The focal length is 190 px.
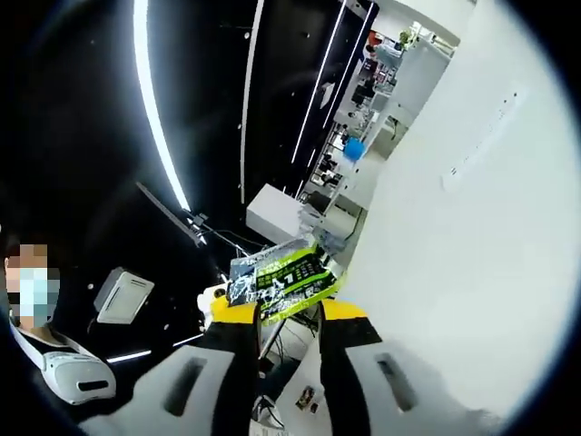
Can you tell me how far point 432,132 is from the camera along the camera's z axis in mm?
433

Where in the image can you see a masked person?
[41, 300]

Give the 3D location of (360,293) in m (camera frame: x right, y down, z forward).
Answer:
(0.182, 0.193, 0.435)

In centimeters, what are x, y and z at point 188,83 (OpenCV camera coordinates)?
(-112.6, -150.8, 152.9)

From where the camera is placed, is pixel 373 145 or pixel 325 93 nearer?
pixel 373 145

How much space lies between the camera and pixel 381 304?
0.319 metres

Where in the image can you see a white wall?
[454, 272]

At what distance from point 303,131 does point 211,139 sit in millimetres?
3153

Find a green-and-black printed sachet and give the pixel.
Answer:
(283, 280)

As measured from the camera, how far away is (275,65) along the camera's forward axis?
2.493m

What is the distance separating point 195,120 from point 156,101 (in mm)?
890

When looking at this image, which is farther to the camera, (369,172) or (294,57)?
(294,57)

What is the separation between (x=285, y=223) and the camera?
4567 mm

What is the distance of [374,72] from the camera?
9.803 ft

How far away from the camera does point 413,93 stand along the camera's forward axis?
0.663 m

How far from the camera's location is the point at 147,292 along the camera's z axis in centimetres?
226.7

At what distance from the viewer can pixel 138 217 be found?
1.882m

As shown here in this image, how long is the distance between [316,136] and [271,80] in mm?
3039

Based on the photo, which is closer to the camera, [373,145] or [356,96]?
[373,145]

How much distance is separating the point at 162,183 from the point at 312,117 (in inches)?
172.18
